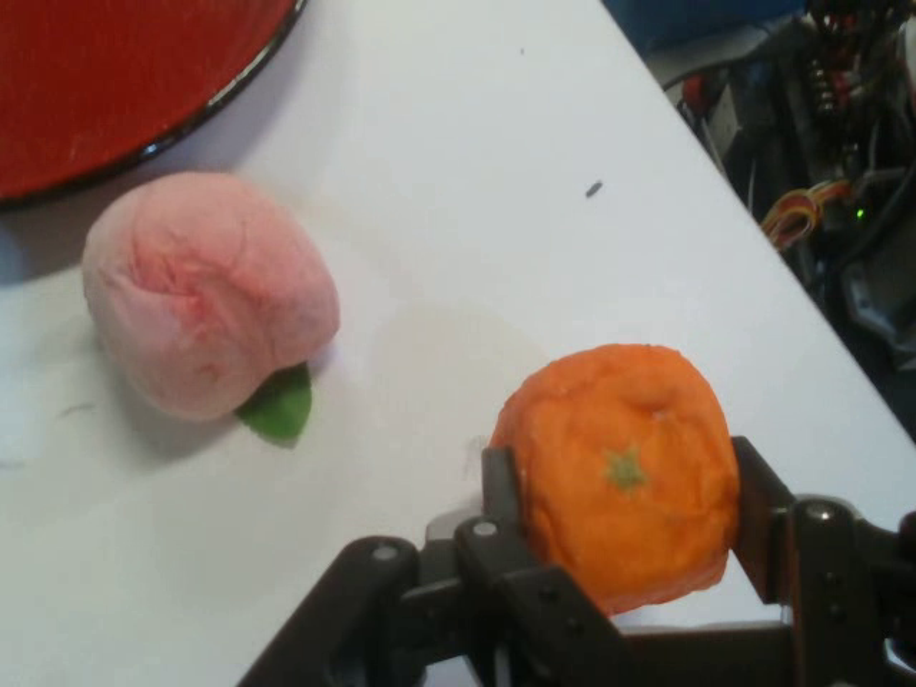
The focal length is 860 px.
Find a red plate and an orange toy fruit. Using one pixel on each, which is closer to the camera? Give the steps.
Red plate: at (106, 79), depth: about 32.2 cm
Orange toy fruit: at (616, 432), depth: about 16.8 cm
Depths: 16.8 < 32.2
Closer: orange toy fruit
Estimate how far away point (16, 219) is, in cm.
30.2
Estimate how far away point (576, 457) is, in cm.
16.4
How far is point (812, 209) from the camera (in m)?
0.613
